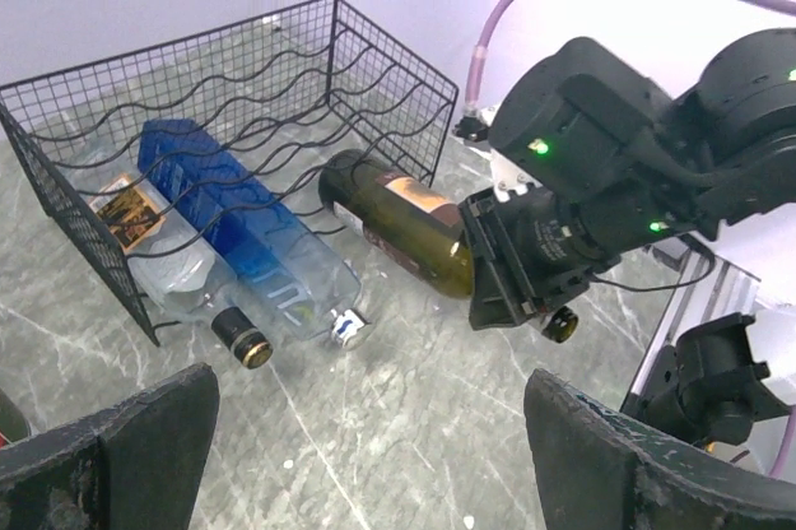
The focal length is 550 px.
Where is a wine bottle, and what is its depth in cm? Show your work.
Position in the image: (403, 215)
Opposite edges: (384, 252), (427, 187)
Apparent span = √((427 - 384)² + (252 - 187)²) = 78 px
Real span ≈ 7.0 cm
Distance from the camera = focal length · real span / apparent span = 550 · 7.0 / 78 = 49.4 cm
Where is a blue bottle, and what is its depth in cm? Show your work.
Position in the image: (291, 268)
Opposite edges: (223, 255), (278, 200)
Apparent span = √((278 - 223)² + (255 - 200)²) = 78 px
Real span ≈ 7.4 cm
Distance from the camera = focal length · real span / apparent span = 550 · 7.4 / 78 = 52.2 cm
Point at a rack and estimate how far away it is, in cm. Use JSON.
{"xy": [301, 85], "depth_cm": 75.0}
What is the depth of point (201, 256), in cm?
47.9
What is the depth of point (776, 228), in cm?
64.7
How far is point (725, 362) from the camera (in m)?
0.434
